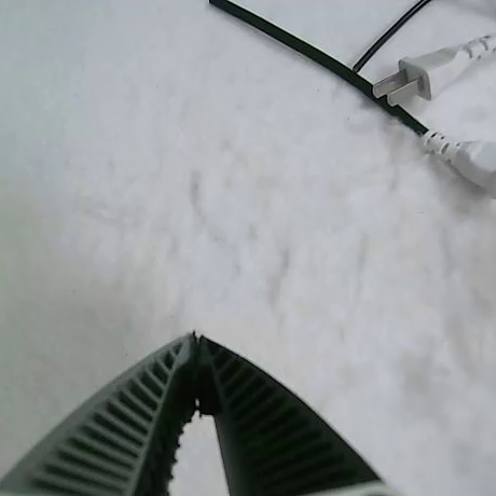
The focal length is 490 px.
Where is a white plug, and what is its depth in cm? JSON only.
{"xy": [490, 164], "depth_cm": 17.1}
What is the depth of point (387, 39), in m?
0.200
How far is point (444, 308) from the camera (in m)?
0.171
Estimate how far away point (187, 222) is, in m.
0.191
